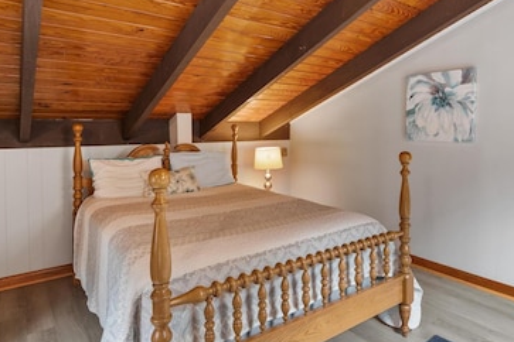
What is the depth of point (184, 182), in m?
3.53
